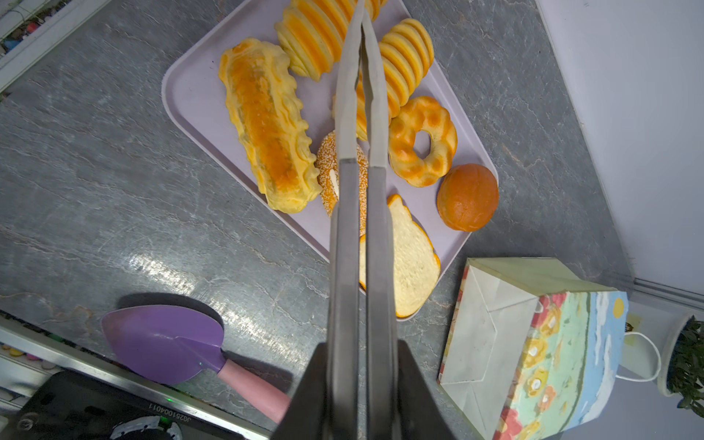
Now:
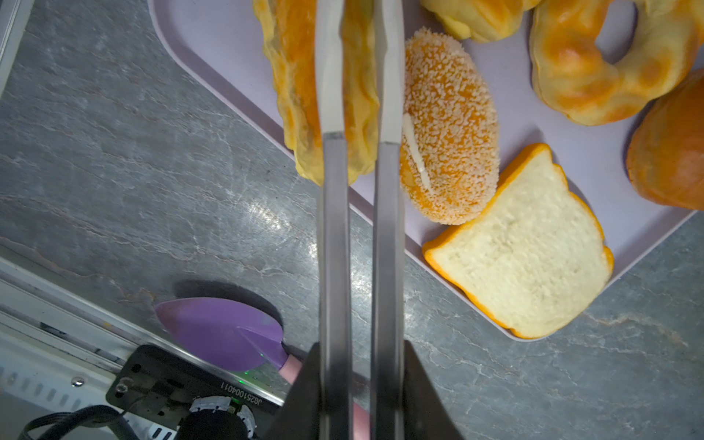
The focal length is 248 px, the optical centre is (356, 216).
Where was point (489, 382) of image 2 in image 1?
hidden
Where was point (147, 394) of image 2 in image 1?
[53, 431]
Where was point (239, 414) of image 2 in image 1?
[169, 430]
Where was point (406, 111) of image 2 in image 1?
[327, 170]
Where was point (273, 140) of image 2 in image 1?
[239, 180]
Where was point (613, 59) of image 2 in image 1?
[423, 157]
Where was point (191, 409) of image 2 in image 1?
[113, 436]
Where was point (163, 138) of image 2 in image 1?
[141, 171]
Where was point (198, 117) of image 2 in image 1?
[177, 159]
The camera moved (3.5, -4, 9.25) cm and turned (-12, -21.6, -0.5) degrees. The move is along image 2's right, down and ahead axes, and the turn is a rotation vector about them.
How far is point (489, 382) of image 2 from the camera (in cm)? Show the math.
Same point in image 1: hidden, so can't triangulate
Estimated depth ≈ 26.4 cm
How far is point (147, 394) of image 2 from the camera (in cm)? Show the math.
Same point in image 1: (53, 431)
Lens distortion: small, but non-square pixels can throw off triangulation
Estimated depth ≈ 22.2 cm
